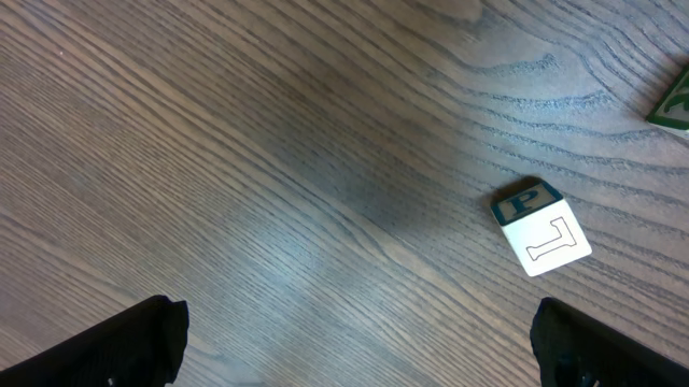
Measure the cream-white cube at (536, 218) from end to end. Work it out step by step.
Real size ≈ 3.8 cm
Edge pixels: (522, 192), (560, 265)
Size in the image = √((560 − 522)² + (265 − 192)²) = 82 px
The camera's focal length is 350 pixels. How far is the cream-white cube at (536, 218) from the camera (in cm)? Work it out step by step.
Depth = focal length × real size / size in the image = 350 × 3.8 / 82 = 16.2 cm
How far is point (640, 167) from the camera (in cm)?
16.9
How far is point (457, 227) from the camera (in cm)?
19.7
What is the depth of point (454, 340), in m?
0.221
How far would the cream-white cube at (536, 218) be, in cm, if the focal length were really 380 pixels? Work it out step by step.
Depth = focal length × real size / size in the image = 380 × 3.8 / 82 = 17.6 cm
